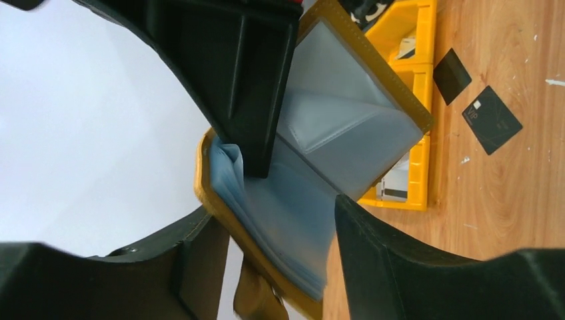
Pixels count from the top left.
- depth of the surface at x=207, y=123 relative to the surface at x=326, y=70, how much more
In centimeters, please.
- 65.8 centimeters.
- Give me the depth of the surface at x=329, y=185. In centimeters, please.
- 17.0 centimeters.
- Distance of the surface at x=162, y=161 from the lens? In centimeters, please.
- 78.6 centimeters.
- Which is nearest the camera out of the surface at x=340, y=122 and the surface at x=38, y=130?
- The surface at x=340, y=122.
